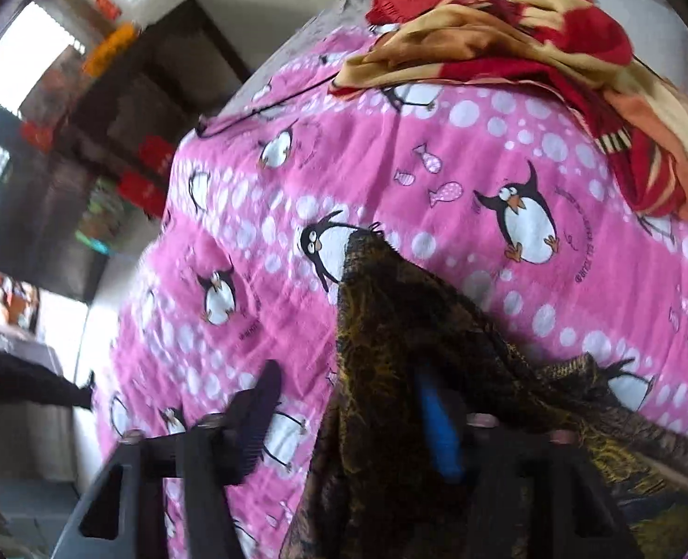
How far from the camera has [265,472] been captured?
0.179 meters

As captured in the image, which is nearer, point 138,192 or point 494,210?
point 494,210

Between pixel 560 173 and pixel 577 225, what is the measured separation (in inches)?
1.29

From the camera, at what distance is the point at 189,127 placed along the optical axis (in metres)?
1.682

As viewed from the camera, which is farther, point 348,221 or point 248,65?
point 248,65

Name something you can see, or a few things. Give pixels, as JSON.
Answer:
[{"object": "garment", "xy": [394, 333]}]

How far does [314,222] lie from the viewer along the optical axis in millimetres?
182

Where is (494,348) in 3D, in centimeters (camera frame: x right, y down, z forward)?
(6.6, 3.0, 11.1)

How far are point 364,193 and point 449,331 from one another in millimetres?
96

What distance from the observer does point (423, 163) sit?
15.7 cm

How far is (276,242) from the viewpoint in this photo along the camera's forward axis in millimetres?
202

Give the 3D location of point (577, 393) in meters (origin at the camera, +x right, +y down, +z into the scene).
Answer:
(0.113, 0.054, 0.096)

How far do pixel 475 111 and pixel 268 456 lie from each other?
0.282 m

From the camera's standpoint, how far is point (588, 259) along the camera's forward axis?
11.0 centimetres

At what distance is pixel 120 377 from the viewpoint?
242 mm

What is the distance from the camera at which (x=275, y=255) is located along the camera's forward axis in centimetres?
20.3

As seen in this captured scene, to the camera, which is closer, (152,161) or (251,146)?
(251,146)

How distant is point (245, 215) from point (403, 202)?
0.412 ft
